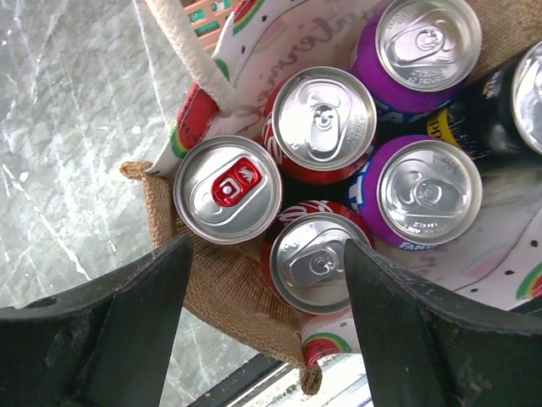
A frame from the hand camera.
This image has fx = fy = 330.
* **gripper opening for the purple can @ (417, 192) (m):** 0.060
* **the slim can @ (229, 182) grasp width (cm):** 5.1
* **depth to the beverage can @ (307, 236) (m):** 0.173
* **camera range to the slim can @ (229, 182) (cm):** 15.5
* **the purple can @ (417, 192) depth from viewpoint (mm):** 169
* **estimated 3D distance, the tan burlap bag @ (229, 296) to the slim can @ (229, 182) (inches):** 2.2
